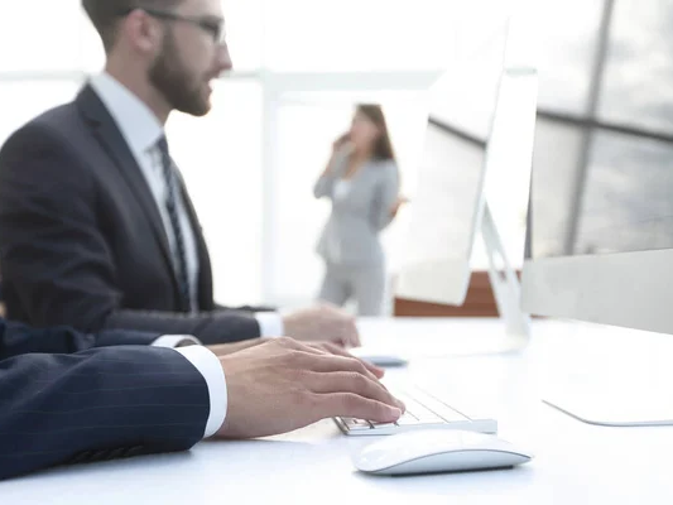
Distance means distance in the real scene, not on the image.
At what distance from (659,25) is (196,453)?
0.52m

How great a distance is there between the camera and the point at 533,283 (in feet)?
3.14

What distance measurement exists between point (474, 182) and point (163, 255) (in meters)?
0.62

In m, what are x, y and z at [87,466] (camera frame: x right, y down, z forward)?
(-0.18, 0.15, 0.55)

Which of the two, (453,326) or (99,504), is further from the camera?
(453,326)

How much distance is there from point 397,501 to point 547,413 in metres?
0.33

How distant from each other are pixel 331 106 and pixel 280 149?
1.57 feet

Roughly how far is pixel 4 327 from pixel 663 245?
2.59 ft

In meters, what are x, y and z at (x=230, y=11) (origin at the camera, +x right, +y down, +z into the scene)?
(-0.73, -1.66, 5.36)

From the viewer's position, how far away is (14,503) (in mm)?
469

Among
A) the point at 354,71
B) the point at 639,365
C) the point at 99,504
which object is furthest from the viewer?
the point at 354,71

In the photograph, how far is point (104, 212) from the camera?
1.39m

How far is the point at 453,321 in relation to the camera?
1.96 m

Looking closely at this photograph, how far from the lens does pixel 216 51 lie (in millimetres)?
1817

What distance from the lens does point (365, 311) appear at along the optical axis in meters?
4.05

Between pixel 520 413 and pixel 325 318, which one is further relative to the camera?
pixel 325 318

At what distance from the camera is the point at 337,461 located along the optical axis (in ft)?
1.81

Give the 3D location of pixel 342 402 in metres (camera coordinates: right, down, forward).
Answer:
(0.01, 0.12, 0.63)

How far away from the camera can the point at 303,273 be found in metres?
5.47

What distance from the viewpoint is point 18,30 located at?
543 cm

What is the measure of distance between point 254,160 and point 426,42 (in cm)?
144

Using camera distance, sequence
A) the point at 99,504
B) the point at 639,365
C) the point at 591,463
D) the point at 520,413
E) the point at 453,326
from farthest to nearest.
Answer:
the point at 453,326
the point at 639,365
the point at 520,413
the point at 591,463
the point at 99,504

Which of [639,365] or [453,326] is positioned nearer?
[639,365]
